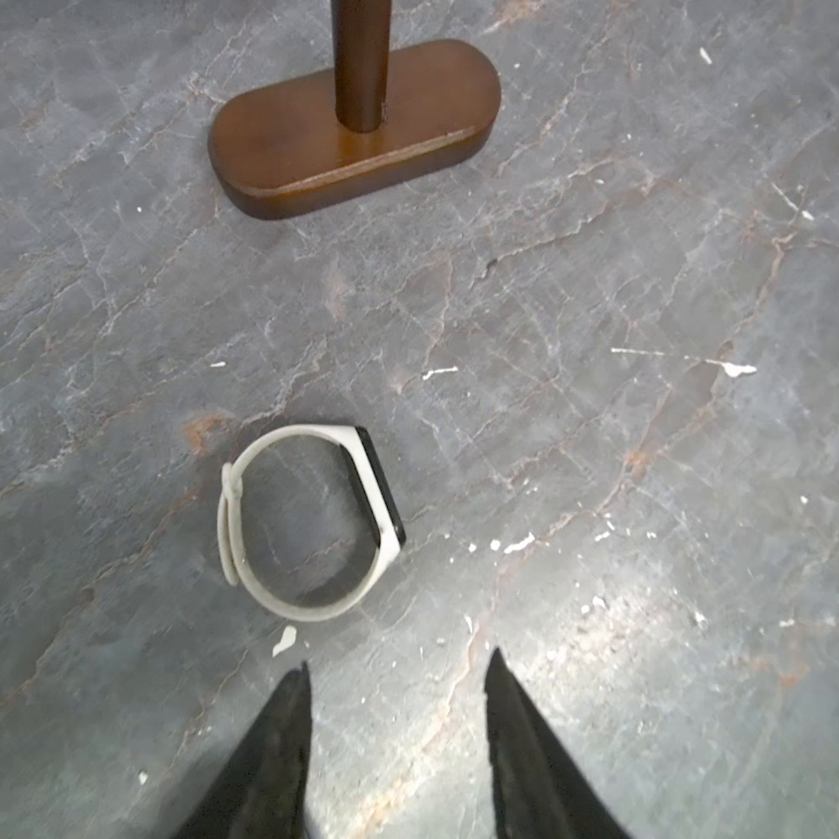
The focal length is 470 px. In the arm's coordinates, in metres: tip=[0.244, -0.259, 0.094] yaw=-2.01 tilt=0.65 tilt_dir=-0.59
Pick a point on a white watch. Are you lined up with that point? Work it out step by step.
White watch: pixel (354, 441)
Spot straight below the gripper: (370, 604)
Gap right in the picture ≈ -0.007 m
Gap up in the picture ≈ 0.057 m
Picture right, in the arm's axes = (cos(yaw), sin(yaw)) = (cos(-2.01), sin(-2.01)) = (-0.425, -0.905)
Picture up, in the arm's axes = (-sin(yaw), cos(yaw)) = (0.905, -0.425)
Move = gap right · picture right + gap up · picture up = -0.007 · (-0.425, -0.905) + 0.057 · (0.905, -0.425) = (0.055, -0.018) m
Target = tip + move = (0.244, -0.259) + (0.055, -0.018) = (0.299, -0.277) m
Length of the move = √(0.055² + (-0.018)²) = 0.058 m
Lined up (within 0.02 m)? 0.058 ≥ 0.02, so no
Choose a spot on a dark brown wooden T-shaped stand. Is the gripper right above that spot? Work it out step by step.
Dark brown wooden T-shaped stand: pixel (322, 138)
Spot straight below the gripper: (370, 604)
Gap right in the picture ≈ -0.021 m
Gap up in the picture ≈ 0.175 m
Picture right, in the arm's axes = (cos(yaw), sin(yaw)) = (cos(-2.01), sin(-2.01)) = (-0.425, -0.905)
Picture up, in the arm's axes = (-sin(yaw), cos(yaw)) = (0.905, -0.425)
Move = gap right · picture right + gap up · picture up = -0.021 · (-0.425, -0.905) + 0.175 · (0.905, -0.425) = (0.167, -0.055) m
Target = tip + move = (0.244, -0.259) + (0.167, -0.055) = (0.411, -0.314) m
Length of the move = √(0.167² + (-0.055)²) = 0.176 m
Lined up (within 0.02 m)? 0.176 ≥ 0.02, so no
